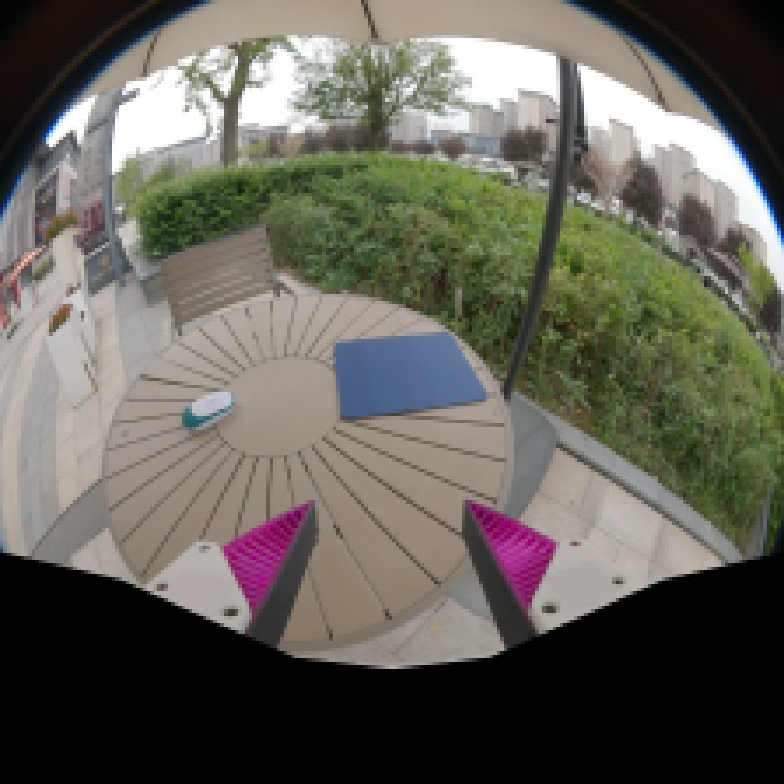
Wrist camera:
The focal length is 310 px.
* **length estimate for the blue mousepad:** 259 millimeters.
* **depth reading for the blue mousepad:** 559 millimeters.
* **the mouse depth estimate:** 444 millimeters.
